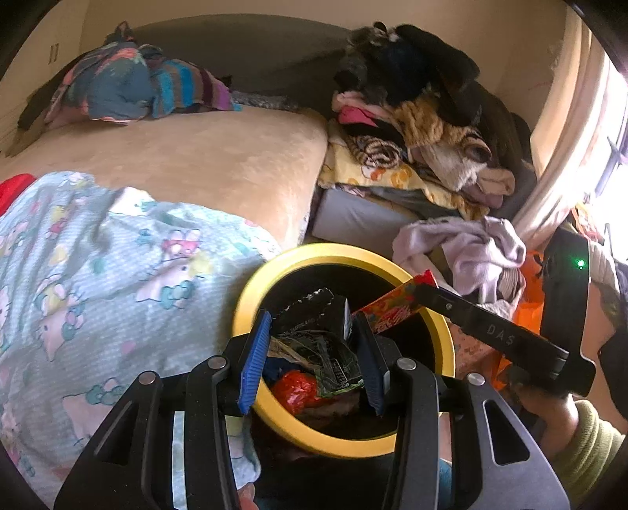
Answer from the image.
The point at 452,388 — depth?
=> 0.07m
Say the depth of the point at 316,212.
=> 0.98m
Give me the depth of the point at 283,223.
=> 0.46m
